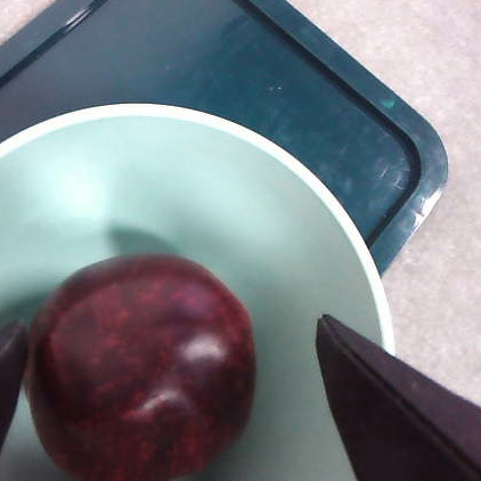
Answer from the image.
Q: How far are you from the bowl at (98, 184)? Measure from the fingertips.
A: Estimated at 60 millimeters.
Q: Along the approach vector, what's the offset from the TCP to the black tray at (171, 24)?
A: That'd be 121 millimeters.
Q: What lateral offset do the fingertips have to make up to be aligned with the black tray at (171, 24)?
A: About 2 millimeters to the left.
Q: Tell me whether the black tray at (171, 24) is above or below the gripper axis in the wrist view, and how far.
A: That's 67 millimeters up, gripper frame.
